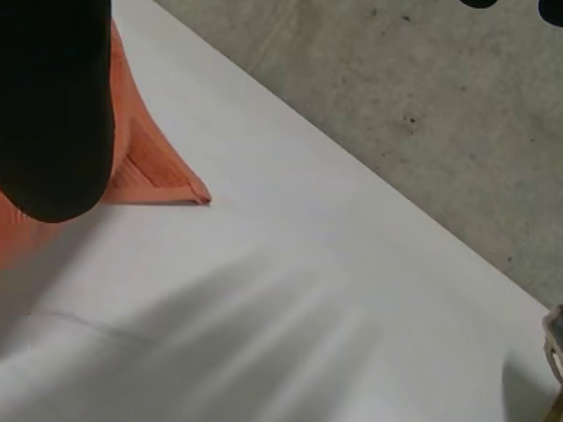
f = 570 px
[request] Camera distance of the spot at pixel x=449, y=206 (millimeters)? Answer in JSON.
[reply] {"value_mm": 662}
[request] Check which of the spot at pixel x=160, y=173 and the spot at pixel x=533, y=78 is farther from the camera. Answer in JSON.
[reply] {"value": "spot at pixel x=533, y=78"}
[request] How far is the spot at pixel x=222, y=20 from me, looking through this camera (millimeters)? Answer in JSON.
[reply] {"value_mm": 740}
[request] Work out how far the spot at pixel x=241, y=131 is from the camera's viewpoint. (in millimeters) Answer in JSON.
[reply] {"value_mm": 515}
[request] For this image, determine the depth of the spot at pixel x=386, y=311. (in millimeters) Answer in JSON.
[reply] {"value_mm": 379}
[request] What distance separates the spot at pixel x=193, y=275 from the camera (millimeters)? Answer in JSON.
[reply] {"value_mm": 289}
